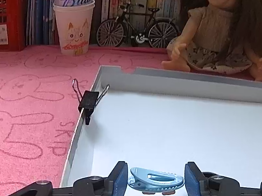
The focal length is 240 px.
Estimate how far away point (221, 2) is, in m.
0.38
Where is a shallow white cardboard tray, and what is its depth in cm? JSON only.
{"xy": [191, 100], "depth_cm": 32.7}
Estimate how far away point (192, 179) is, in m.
0.12
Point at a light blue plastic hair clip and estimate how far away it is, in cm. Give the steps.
Position in the image: (155, 181)
Endpoints: (153, 194), (157, 171)
Span in the image = √((157 − 153)² + (194 − 171)²) = 23 px
Actual span ≈ 1.5 cm
Distance = focal length × actual span ÷ span in the image = 240 × 1.5 ÷ 23 = 15.7 cm
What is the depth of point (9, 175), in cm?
17.7
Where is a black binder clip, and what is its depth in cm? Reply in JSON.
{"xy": [89, 101], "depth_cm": 22.7}
